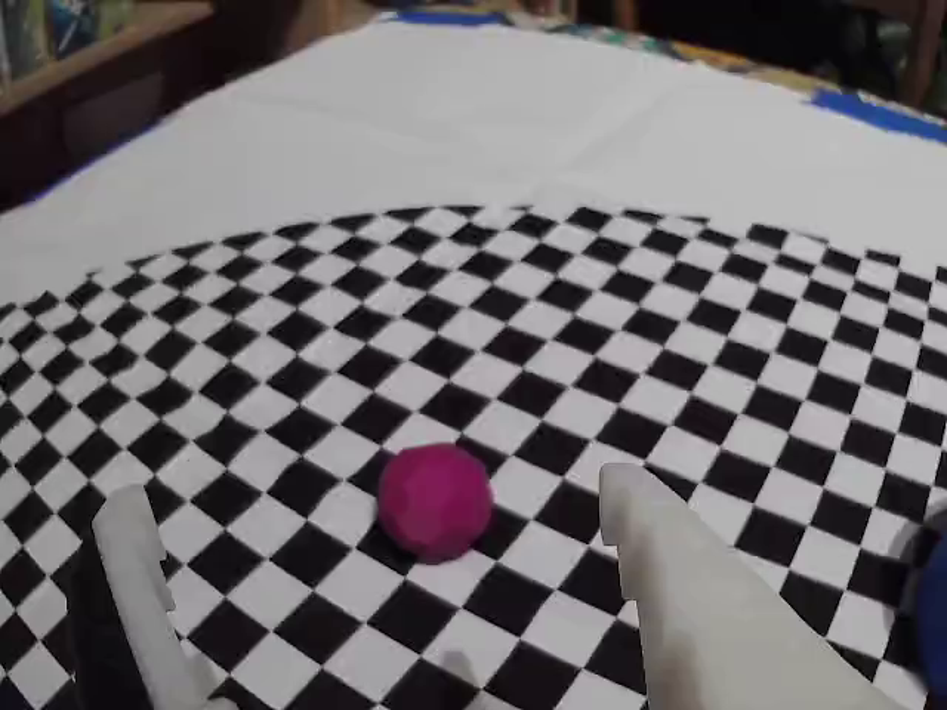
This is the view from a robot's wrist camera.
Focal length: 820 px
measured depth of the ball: 0.220 m
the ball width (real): 0.034 m
